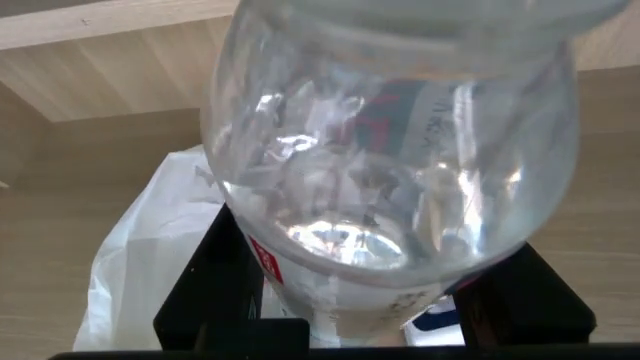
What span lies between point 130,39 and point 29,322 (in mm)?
385

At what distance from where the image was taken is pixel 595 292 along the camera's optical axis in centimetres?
30.8

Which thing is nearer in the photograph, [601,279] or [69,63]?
[601,279]

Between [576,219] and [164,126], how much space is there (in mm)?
605

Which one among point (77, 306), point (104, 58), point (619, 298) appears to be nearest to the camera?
point (619, 298)

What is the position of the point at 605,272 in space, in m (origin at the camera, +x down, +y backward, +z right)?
(0.093, -0.316, 0.285)

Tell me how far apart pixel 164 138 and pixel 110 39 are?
0.161 meters

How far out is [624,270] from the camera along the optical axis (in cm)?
31.4

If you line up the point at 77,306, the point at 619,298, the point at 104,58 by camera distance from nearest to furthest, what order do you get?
the point at 619,298
the point at 77,306
the point at 104,58

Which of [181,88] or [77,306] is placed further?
[181,88]

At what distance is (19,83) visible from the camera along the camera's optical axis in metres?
0.538

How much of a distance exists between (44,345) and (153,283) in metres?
0.162

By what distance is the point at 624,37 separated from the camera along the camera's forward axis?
38.8 centimetres

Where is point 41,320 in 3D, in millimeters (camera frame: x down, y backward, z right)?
(173, -393, -333)

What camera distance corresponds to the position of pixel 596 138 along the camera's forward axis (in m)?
0.398

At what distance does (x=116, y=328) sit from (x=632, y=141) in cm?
61.6

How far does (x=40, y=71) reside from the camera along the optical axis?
51.4cm

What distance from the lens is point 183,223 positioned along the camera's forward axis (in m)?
0.371

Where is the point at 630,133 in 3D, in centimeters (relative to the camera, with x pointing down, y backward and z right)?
(-5.5, -39.5, 38.6)

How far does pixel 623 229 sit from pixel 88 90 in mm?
758

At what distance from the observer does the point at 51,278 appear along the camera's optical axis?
0.423m

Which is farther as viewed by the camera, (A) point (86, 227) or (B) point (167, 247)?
(A) point (86, 227)

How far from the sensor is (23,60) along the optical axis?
1.638ft
